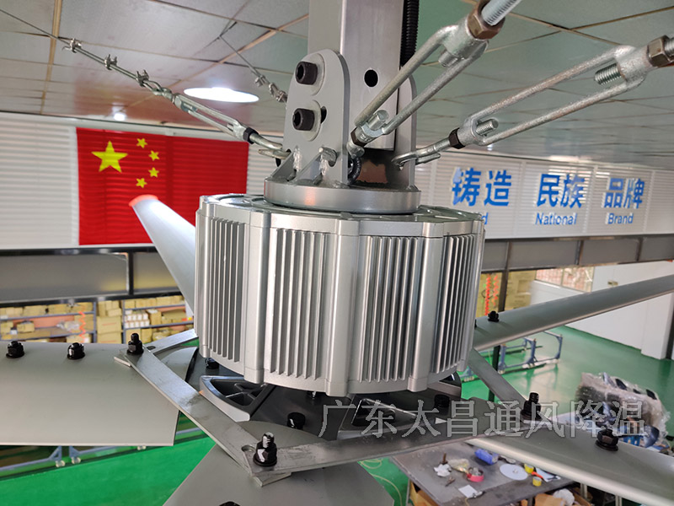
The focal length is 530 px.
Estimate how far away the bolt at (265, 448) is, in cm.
43.6
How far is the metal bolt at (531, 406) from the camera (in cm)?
59.9
